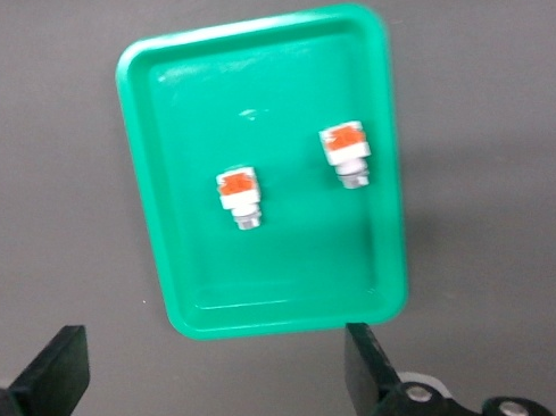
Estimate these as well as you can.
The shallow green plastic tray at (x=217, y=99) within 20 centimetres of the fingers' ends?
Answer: No
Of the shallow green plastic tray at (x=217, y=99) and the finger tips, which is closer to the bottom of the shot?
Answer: The finger tips
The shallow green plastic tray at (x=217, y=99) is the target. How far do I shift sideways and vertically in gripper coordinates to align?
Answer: Left 2.0 centimetres, up 12.7 centimetres
